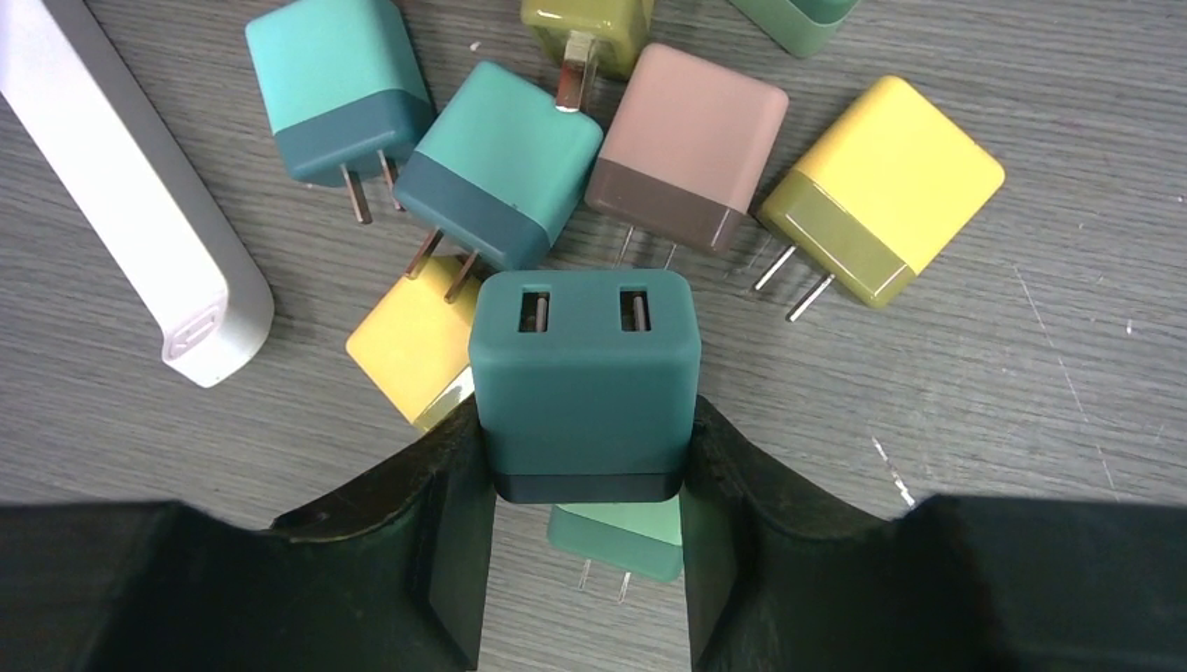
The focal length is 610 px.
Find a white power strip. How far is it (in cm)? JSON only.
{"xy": [84, 111], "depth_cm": 18.3}
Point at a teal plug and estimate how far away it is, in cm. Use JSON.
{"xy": [583, 336], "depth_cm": 10.9}
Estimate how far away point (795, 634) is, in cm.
6.0
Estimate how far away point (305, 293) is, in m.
0.204
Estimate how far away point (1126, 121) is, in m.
0.158
